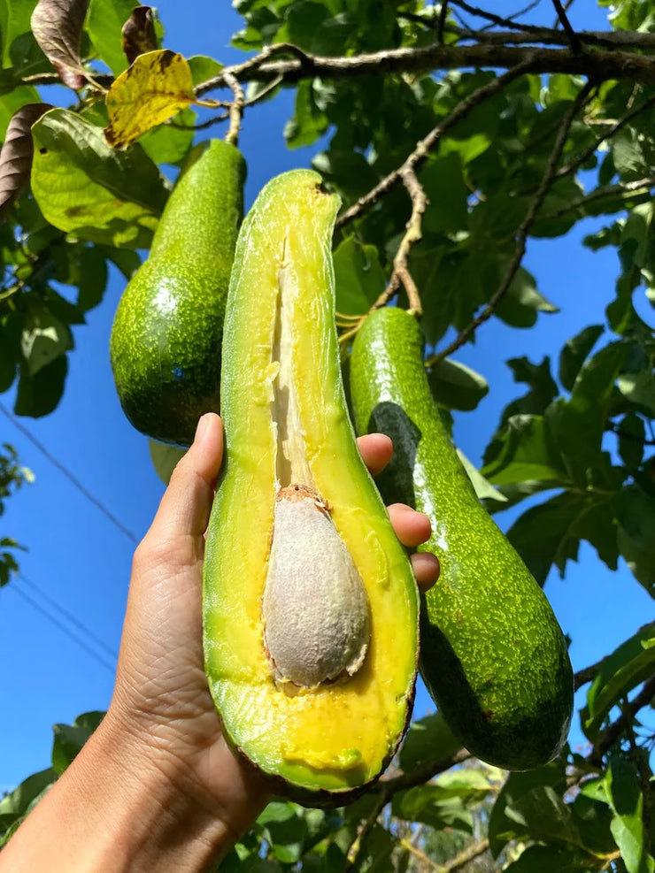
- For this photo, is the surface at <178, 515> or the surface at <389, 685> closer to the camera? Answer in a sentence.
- Of the surface at <389, 685> and the surface at <178, 515>, the one nearer the lens is the surface at <389, 685>.
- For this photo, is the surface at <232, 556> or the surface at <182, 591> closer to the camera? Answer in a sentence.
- Of the surface at <182, 591> and the surface at <232, 556>, the one nearer the lens is the surface at <232, 556>.
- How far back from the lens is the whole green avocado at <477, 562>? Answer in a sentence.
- The distance between the lens and the whole green avocado at <477, 562> is 447 millimeters.
